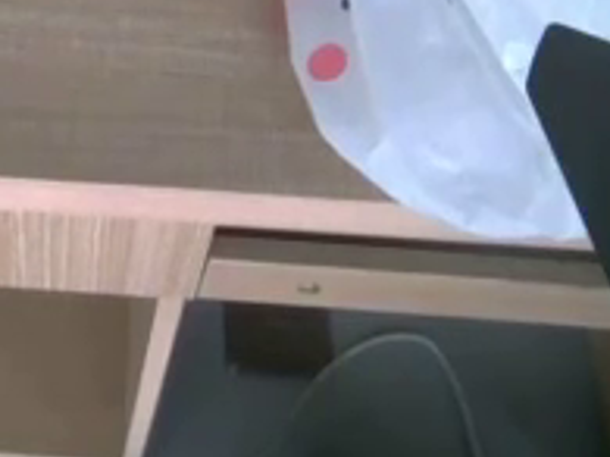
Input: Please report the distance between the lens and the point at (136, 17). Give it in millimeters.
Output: approx. 461 mm
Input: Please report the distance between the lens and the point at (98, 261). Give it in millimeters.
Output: approx. 523 mm
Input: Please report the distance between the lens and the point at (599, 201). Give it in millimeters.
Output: approx. 125 mm
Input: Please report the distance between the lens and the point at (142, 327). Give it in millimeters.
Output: approx. 701 mm
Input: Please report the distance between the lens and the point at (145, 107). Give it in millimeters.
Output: approx. 439 mm
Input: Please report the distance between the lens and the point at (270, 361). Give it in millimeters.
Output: approx. 1154 mm
